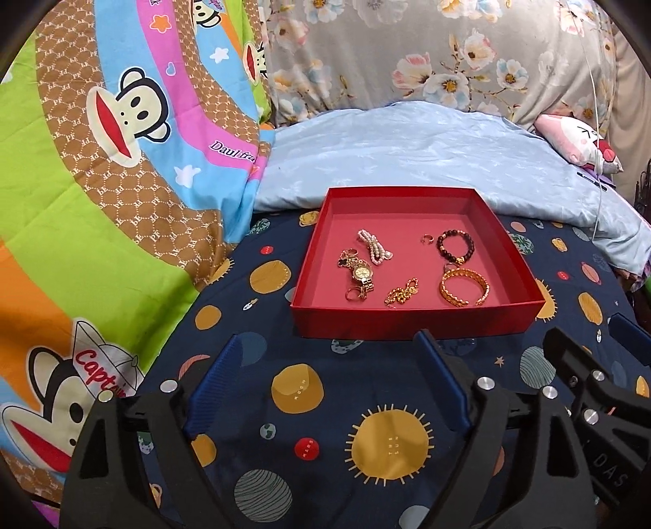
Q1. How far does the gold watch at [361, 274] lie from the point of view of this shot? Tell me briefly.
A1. Around 27.7 cm.

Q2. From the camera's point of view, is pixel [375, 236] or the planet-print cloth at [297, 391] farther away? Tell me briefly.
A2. I think pixel [375, 236].

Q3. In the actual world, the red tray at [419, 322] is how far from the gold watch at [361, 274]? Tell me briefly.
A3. Close to 9.7 cm.

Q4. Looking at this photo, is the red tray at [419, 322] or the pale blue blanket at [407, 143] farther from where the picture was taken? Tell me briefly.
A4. The pale blue blanket is deeper.

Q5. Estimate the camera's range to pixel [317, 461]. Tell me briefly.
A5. 14.8 cm, roughly.

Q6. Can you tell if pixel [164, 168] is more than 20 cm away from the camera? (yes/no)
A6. Yes.

